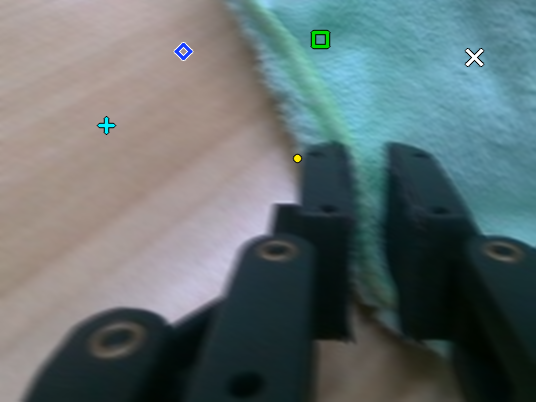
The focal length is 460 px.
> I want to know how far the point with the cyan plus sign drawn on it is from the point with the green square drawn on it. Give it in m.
About 0.060 metres.
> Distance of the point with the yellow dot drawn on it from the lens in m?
About 0.113 metres.
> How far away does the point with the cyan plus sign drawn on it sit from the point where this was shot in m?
About 0.124 metres.
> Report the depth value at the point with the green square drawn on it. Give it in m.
About 0.119 metres.
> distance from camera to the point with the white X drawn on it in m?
About 0.102 metres.
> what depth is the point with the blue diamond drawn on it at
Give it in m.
About 0.133 metres.
